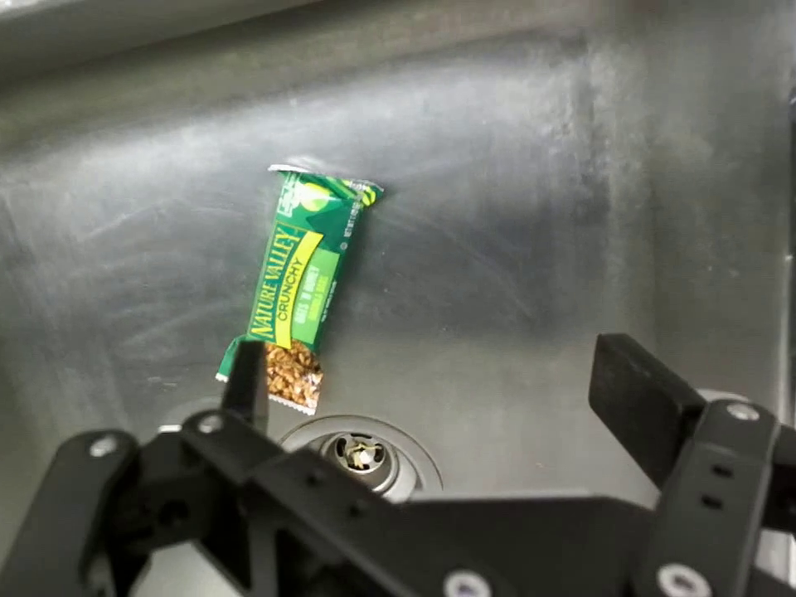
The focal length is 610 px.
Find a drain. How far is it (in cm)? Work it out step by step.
Location: (360, 442)
Endpoints: (307, 422), (441, 488)
Size in pixels = √((441 − 307)² + (488 − 422)²) = 149 px
Real size ≈ 9.2 cm
Distance from the camera = focal length × real size / size in pixels = 610 × 9.2 / 149 = 37.7 cm
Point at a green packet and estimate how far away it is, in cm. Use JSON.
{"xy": [322, 200], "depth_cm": 29.9}
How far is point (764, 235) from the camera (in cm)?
19.4
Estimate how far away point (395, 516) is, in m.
0.08
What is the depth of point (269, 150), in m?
0.31
